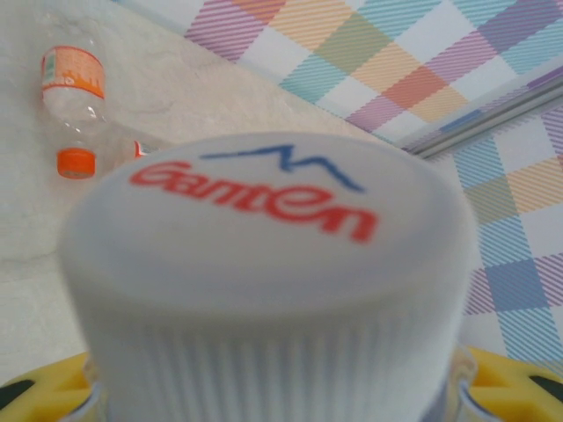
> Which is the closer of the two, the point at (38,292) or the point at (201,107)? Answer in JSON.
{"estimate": "point at (38,292)"}
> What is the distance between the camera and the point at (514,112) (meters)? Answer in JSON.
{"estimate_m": 0.679}
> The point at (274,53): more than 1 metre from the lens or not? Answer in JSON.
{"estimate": false}
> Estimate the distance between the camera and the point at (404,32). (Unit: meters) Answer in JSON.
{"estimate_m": 0.514}
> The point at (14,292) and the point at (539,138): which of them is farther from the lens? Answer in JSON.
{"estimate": "point at (539,138)"}
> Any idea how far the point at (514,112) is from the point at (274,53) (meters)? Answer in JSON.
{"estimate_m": 0.501}
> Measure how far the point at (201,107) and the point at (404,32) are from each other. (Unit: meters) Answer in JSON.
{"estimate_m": 0.323}
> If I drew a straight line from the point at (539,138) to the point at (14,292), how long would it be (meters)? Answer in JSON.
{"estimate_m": 0.847}
